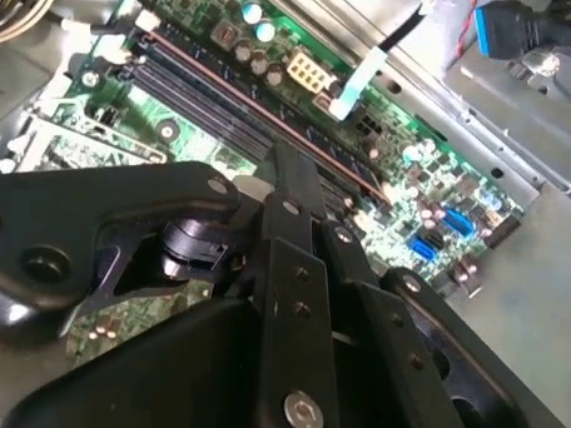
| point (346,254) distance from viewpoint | 4.5 inches |
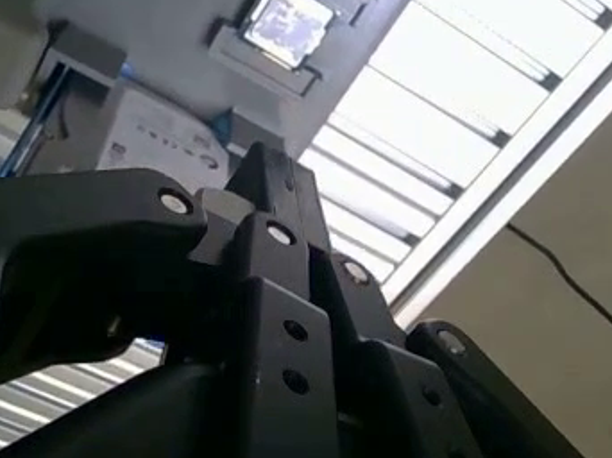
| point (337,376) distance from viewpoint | 4.2 inches |
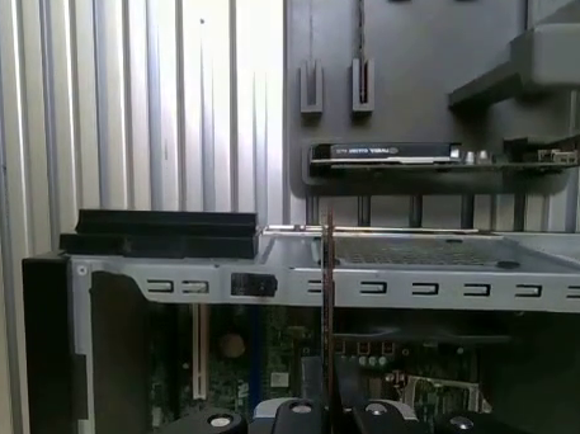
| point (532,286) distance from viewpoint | 8.3 inches |
